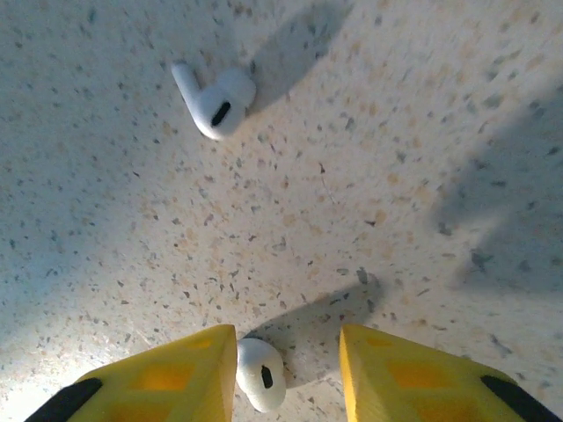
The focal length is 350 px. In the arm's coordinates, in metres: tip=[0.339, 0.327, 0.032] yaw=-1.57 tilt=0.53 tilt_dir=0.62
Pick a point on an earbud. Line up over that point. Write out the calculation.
Earbud: pixel (217, 107)
Going straight down, the gripper lands at: (306, 320)
Gap right in the image ≈ -0.021 m
Gap up in the image ≈ 0.066 m
Image right, in the arm's axes = (cos(yaw), sin(yaw)) = (cos(-1.57), sin(-1.57)) = (0.001, -1.000)
Image up, in the arm's axes = (-sin(yaw), cos(yaw)) = (1.000, 0.001)
Move = gap right * image right + gap up * image up = -0.021 * (0.001, -1.000) + 0.066 * (1.000, 0.001) = (0.066, 0.021) m
New position = tip + move = (0.339, 0.327) + (0.066, 0.021) = (0.405, 0.348) m
Distance to move = sqrt(0.066^2 + 0.021^2) = 0.069 m
Already lined up (within 0.02 m)? 0.069 >= 0.02, so no
